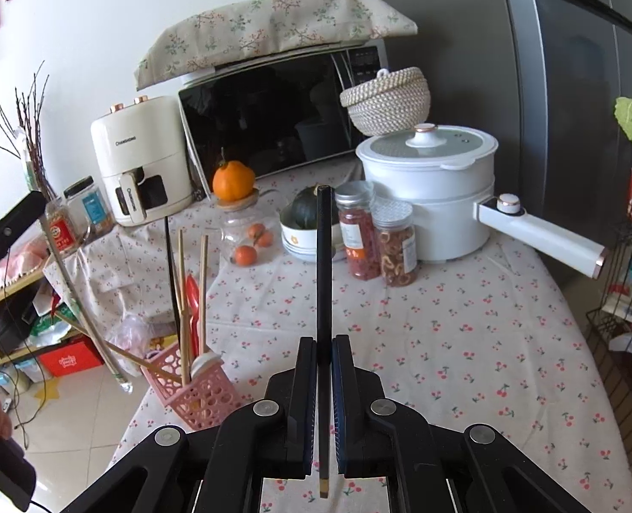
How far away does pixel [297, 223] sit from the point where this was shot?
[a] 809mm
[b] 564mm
b

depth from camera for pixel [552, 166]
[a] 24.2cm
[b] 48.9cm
b

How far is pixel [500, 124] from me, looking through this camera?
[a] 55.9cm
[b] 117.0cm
a

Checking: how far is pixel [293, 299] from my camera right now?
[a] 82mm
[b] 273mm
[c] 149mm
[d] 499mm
d

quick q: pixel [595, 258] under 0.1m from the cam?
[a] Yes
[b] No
b

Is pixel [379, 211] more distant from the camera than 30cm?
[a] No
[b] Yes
b

